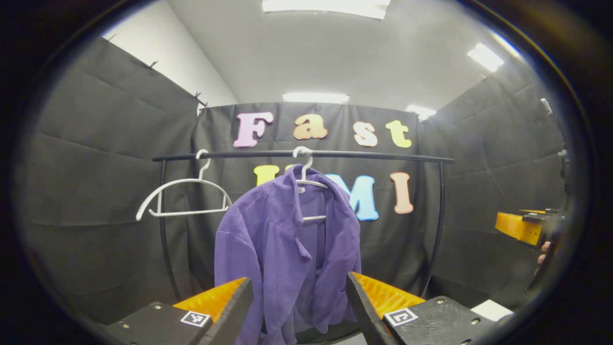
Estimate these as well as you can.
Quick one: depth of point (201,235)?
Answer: 101.6 centimeters or so.
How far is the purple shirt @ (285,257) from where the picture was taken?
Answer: Its depth is about 33.6 centimeters.
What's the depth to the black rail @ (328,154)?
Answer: Close to 49.2 centimeters.
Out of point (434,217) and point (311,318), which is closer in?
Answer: Point (311,318) is closer.
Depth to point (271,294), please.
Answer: About 30.8 centimeters.
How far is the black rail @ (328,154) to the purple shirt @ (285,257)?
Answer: They're about 31.4 centimeters apart.
